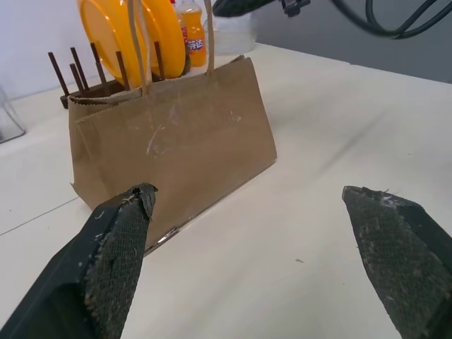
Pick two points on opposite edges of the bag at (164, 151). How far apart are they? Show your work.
Actual span ≈ 21.4 cm
Endpoints: (74, 187), (264, 113)
Span in pixels = sqrt((264 - 74)^2 + (187 - 113)^2) = 204 px
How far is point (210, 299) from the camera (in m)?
0.21
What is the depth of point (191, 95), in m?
0.26
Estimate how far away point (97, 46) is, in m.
0.49
